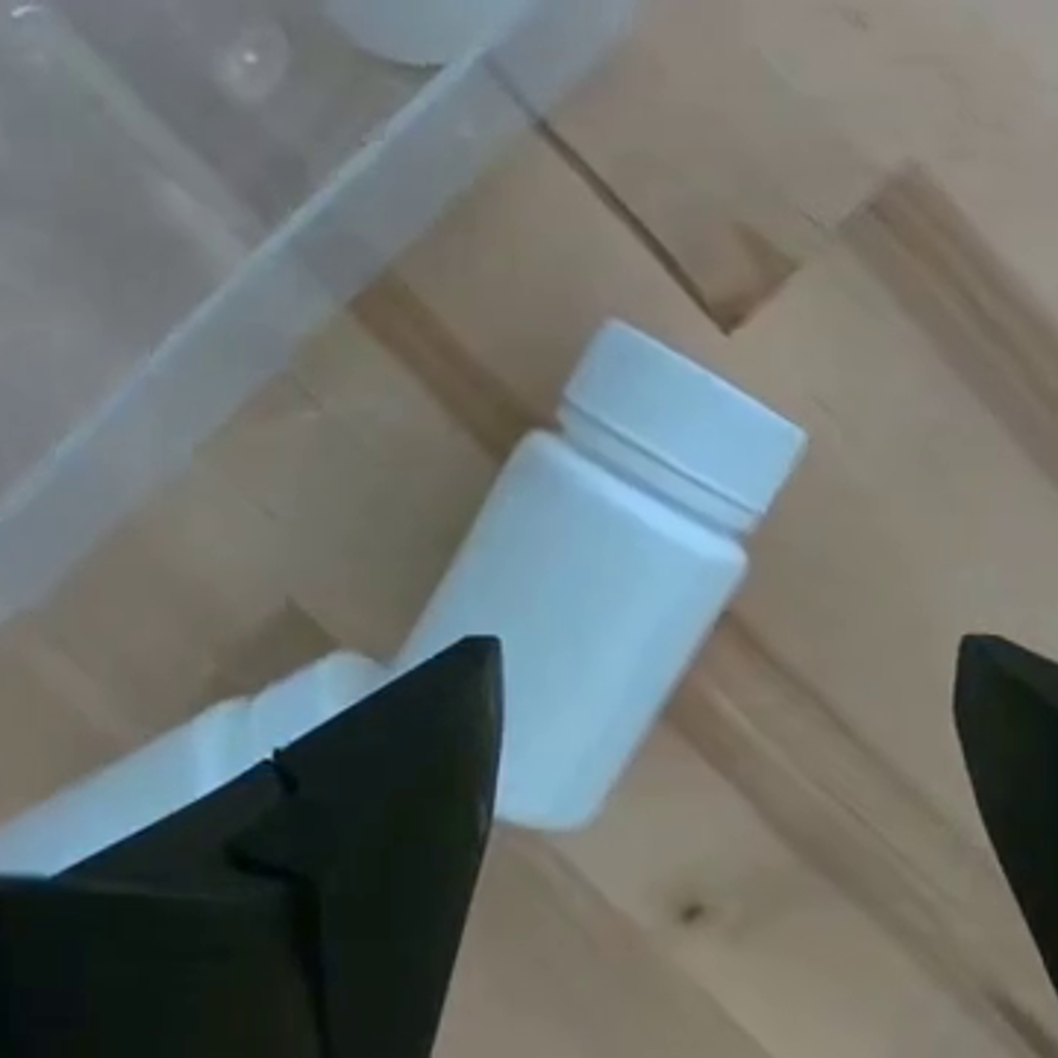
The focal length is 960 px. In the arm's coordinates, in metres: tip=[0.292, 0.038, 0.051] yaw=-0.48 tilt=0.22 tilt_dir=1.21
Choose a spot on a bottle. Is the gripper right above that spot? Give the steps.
Bottle: pixel (598, 571)
Spot straight below the gripper: (738, 613)
Gap right in the picture ≈ -0.020 m
Gap up in the picture ≈ 0.008 m
Picture right, in the arm's axes = (cos(yaw), sin(yaw)) = (cos(-0.48), sin(-0.48)) = (0.887, -0.462)
Picture up, in the arm's axes = (-sin(yaw), cos(yaw)) = (0.462, 0.887)
Move = gap right × picture right + gap up × picture up = -0.020 × (0.887, -0.462) + 0.008 × (0.462, 0.887) = (-0.014, 0.016) m
Goal = tip + move = (0.292, 0.038) + (-0.014, 0.016) = (0.278, 0.054) m
Length of the move = √((-0.014)² + 0.016²) = 0.021 m
Lined up (within 0.02 m)? 0.021 ≥ 0.02, so no
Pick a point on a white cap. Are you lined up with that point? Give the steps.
White cap: pixel (645, 392)
Spot straight below the gripper: (738, 613)
Gap right in the picture ≈ -0.014 m
Gap up in the picture ≈ 0.032 m
Picture right, in the arm's axes = (cos(yaw), sin(yaw)) = (cos(-0.48), sin(-0.48)) = (0.887, -0.462)
Picture up, in the arm's axes = (-sin(yaw), cos(yaw)) = (0.462, 0.887)
Move = gap right × picture right + gap up × picture up = -0.014 × (0.887, -0.462) + 0.032 × (0.462, 0.887) = (0.002, 0.035) m
Goal = tip + move = (0.292, 0.038) + (0.002, 0.035) = (0.294, 0.073) m
Length of the move = √(0.002² + 0.035²) = 0.035 m
Lined up (within 0.02 m)? 0.035 ≥ 0.02, so no
